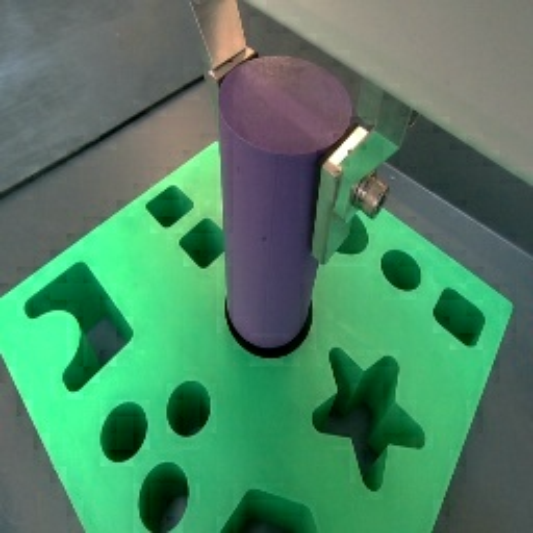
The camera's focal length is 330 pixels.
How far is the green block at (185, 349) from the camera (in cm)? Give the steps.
Real span ≈ 25.3 cm
Opposite edges: (19, 287), (459, 453)
Apparent span = √((459 - 19)² + (453 - 287)²) = 470 px
Depth = focal length × real span / apparent span = 330 × 25.3 / 470 = 17.8 cm
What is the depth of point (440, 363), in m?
0.181
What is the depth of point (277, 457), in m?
0.153
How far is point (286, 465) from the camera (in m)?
0.151
